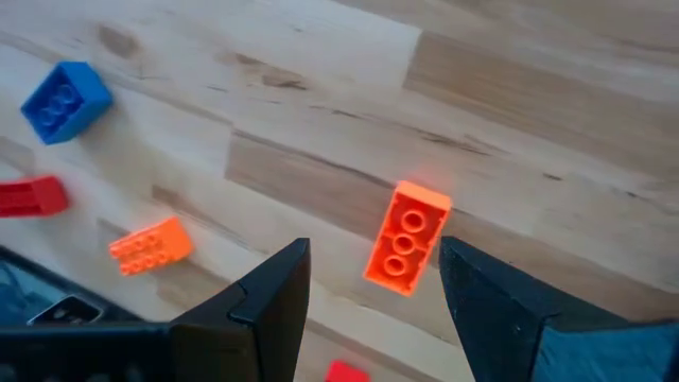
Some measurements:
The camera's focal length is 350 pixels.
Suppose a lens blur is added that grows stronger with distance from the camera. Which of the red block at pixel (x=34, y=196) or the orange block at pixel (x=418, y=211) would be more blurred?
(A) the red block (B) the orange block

A

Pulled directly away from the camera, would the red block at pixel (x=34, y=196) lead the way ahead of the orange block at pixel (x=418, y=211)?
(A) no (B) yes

B

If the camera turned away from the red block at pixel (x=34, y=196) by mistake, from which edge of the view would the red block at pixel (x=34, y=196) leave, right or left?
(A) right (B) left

B

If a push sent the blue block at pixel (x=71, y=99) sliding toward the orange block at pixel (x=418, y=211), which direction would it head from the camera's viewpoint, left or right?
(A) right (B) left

A

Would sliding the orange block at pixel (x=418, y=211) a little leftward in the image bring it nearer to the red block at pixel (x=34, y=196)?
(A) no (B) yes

B

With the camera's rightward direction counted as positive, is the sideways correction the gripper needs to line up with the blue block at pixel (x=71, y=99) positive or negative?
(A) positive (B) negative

B

